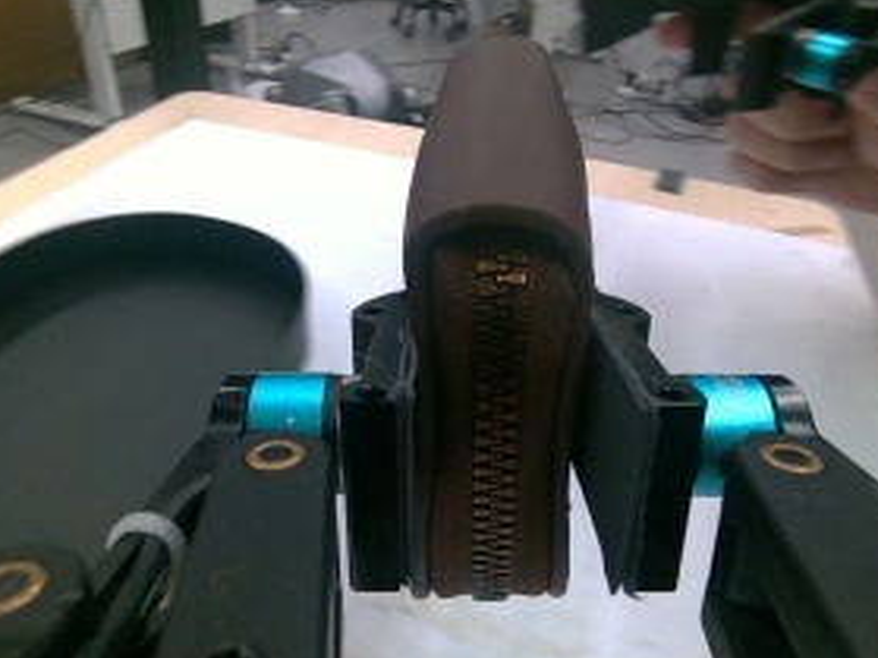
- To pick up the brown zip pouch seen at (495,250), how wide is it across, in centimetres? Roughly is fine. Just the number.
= 2
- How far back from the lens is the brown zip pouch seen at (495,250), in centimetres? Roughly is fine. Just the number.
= 8
